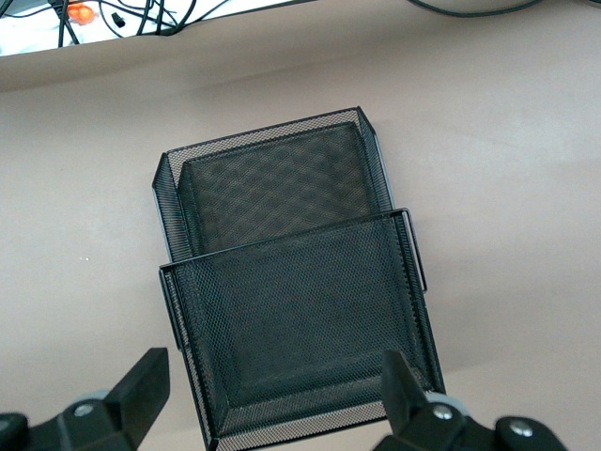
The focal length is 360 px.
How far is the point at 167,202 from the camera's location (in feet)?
1.333

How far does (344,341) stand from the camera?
1.605 ft

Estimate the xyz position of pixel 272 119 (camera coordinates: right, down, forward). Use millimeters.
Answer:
(-42, -150, 510)

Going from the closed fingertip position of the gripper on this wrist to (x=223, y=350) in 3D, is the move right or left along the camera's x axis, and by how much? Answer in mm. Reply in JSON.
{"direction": "left", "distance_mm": 94}

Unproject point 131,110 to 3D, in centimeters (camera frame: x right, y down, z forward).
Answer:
(-24.2, -16.5, 51.1)

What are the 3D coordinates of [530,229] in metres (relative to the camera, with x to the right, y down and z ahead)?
(0.320, 0.004, 0.507)

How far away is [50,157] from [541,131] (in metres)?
0.696

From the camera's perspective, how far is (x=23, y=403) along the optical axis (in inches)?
20.14

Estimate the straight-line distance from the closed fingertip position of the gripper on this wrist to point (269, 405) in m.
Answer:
0.307

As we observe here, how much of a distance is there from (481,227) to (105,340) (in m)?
0.554

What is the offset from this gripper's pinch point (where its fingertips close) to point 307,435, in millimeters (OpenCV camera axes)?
(15, 148, 196)

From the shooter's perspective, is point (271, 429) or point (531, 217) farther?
point (531, 217)

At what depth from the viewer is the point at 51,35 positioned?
511 millimetres

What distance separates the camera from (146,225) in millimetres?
511

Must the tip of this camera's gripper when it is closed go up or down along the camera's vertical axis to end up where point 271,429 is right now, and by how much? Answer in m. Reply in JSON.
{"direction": "down", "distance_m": 0.151}

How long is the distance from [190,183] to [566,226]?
1.745 ft

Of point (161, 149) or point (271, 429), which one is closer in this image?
point (271, 429)

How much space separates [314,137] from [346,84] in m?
0.088

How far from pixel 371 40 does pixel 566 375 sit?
0.545 m

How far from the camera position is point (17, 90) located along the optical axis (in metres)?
0.512

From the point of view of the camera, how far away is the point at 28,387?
20.14 inches

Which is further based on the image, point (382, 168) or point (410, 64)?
point (410, 64)

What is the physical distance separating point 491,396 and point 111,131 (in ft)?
2.149

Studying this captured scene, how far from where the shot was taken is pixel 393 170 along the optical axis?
509mm

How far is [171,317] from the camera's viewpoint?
370mm
